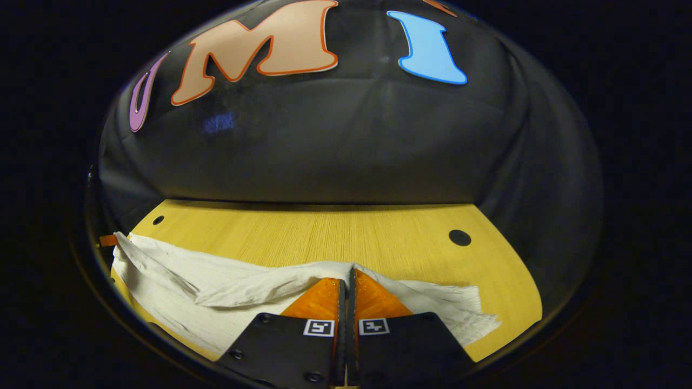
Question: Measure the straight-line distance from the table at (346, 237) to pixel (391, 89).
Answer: Approximately 0.335 m

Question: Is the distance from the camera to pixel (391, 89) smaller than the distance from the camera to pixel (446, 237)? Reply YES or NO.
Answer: YES

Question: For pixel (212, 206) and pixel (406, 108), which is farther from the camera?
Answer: Pixel (212, 206)

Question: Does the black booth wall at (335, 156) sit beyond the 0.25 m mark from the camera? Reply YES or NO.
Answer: YES

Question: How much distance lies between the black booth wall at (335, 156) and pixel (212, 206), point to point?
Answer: Approximately 0.423 m

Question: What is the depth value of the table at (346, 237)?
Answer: Approximately 0.335 m

